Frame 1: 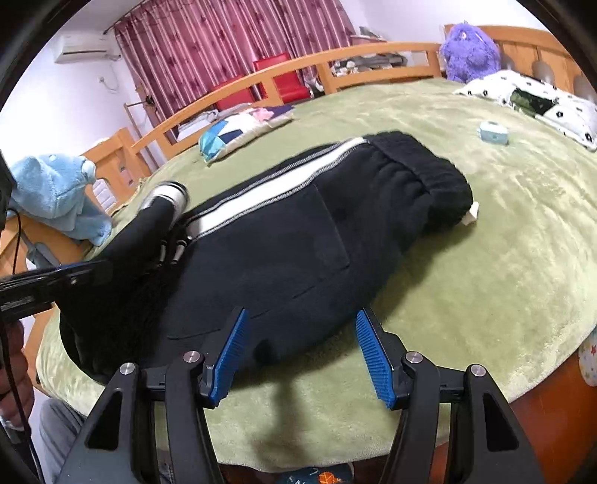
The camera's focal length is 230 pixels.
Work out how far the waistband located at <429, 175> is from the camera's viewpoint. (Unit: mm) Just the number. 162
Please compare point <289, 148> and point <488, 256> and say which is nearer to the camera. point <488, 256>
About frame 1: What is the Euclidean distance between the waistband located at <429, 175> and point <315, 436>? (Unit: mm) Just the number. 206
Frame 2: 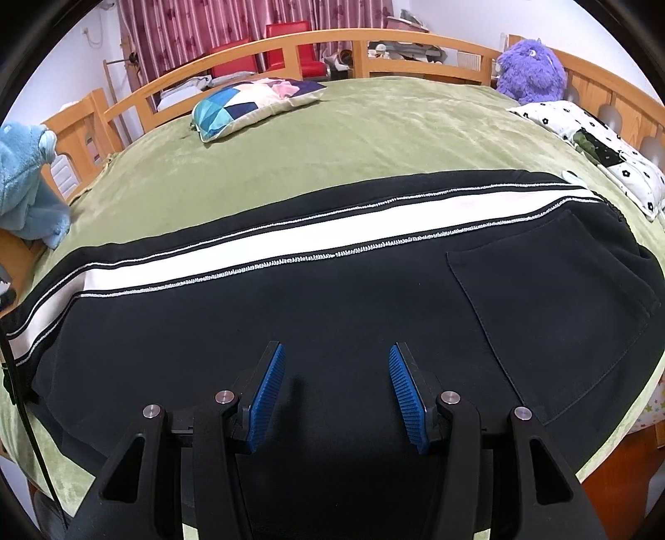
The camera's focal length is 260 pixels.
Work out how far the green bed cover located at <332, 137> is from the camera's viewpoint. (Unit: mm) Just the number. 401
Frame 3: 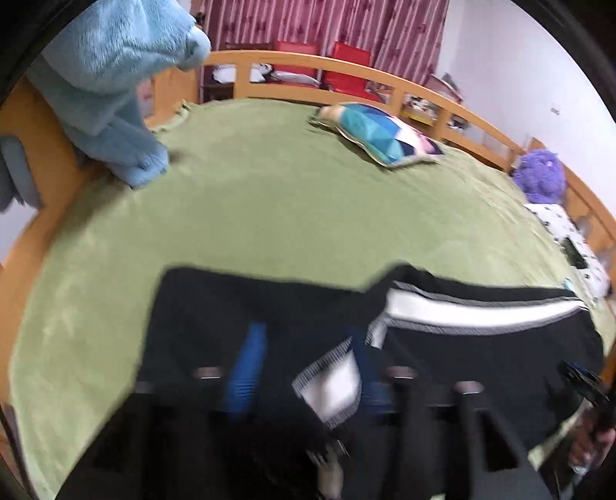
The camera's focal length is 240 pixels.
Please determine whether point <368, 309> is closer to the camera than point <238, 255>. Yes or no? Yes
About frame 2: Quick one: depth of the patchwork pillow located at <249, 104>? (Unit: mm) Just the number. 471
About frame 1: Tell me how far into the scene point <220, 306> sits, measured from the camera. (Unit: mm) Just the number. 179
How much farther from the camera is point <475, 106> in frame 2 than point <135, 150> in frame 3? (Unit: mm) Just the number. 265
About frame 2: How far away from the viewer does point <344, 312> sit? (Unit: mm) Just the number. 170
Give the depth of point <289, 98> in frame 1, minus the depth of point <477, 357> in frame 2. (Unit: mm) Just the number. 1493
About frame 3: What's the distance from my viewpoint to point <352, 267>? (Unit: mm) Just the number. 289
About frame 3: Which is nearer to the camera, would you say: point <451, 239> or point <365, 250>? point <365, 250>
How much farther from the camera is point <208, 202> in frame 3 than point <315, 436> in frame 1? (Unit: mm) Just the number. 233
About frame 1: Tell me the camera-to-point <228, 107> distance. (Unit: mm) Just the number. 1903
